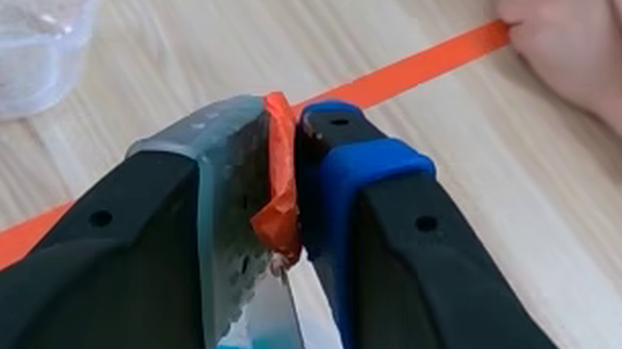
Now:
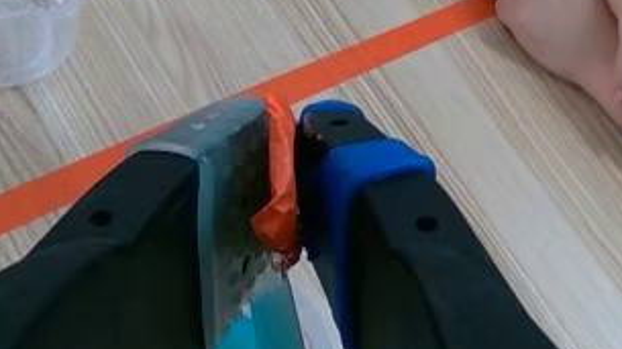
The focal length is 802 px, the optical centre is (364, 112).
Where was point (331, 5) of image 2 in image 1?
[343, 33]
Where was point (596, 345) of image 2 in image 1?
out of view
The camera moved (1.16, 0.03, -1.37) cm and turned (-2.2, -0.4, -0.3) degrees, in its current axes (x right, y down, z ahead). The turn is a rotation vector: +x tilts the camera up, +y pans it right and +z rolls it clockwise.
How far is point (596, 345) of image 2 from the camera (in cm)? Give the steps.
In image 1: out of view, so can't triangulate
Depth by eye: about 46.2 cm
